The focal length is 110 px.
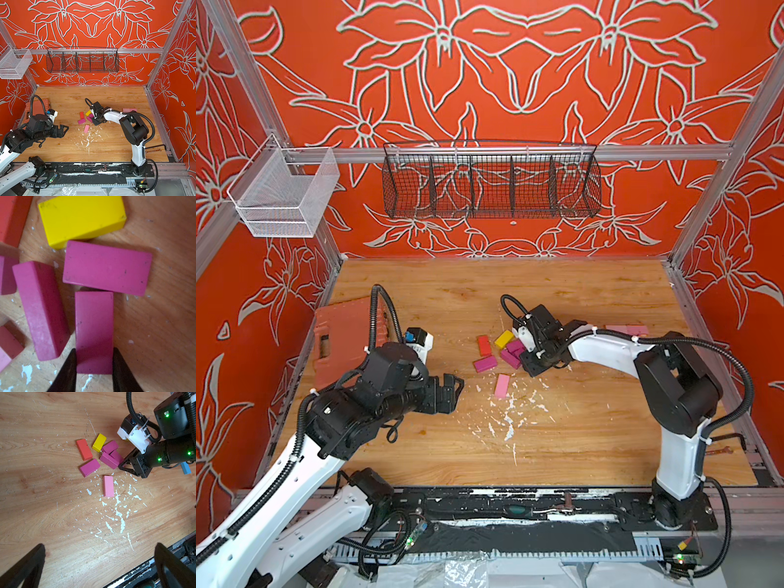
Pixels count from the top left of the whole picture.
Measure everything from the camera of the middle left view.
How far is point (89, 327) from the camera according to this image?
0.083m

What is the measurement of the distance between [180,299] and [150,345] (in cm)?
4.5

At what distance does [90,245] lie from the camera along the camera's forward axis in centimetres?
8.0

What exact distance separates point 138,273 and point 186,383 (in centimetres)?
10.2

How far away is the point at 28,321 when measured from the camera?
2.95 inches

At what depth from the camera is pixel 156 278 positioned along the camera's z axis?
93mm

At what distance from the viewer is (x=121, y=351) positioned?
100 mm

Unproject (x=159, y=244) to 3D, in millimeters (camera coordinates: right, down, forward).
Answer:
(50, -38, 91)

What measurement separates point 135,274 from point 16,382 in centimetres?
14.8

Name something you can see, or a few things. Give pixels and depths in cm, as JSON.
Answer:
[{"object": "clamped magenta block", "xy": [94, 325], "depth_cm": 8.3}]

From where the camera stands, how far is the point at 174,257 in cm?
9.1

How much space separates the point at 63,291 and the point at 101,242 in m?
0.053

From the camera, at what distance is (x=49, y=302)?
0.079 metres

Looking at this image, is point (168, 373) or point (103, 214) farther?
point (168, 373)

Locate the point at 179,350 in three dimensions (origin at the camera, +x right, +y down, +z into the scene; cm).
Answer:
(7.1, 4.6, 9.8)

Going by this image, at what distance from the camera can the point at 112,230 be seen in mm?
89

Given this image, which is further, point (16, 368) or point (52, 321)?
point (16, 368)
